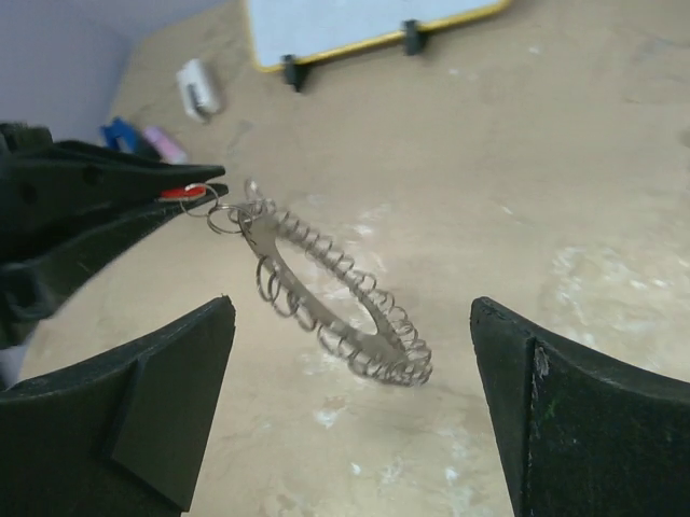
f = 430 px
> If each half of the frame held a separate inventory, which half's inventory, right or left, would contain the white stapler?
Left.
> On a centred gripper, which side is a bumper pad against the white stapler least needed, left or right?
Right.
